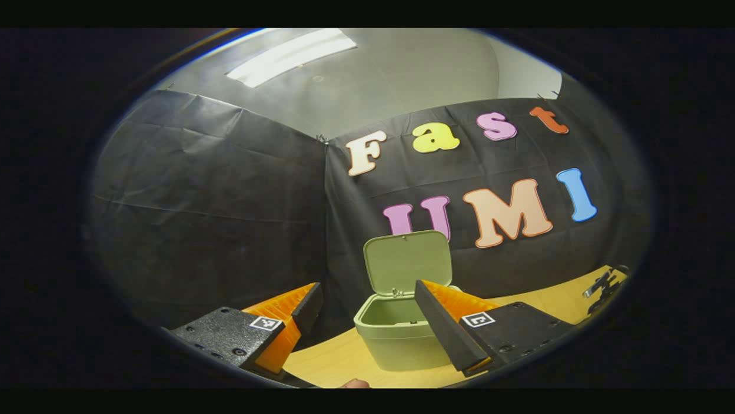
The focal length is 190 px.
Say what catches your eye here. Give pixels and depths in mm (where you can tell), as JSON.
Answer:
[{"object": "lid", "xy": [408, 261], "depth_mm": 391}, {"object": "green bin", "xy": [394, 337]}]

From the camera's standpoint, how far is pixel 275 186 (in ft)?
2.70

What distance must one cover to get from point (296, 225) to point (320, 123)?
1.14 m

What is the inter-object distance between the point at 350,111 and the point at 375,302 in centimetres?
155.5

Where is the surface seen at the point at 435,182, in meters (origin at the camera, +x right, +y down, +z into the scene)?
(0.307, -0.124, 0.788)

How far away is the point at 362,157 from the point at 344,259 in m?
0.68

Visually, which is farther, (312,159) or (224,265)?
(312,159)

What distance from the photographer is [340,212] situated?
1.06 meters

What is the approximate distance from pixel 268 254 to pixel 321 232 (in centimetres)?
36.0

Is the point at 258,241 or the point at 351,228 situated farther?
the point at 351,228

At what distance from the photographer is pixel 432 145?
2.795 ft

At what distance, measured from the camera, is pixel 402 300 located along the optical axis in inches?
14.66

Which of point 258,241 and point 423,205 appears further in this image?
point 423,205

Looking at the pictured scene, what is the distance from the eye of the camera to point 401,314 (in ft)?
1.21

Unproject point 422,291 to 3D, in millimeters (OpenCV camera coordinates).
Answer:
(42, 72, 122)

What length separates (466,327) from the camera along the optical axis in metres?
0.06

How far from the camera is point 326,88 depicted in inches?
55.79

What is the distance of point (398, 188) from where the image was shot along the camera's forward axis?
88.2 cm
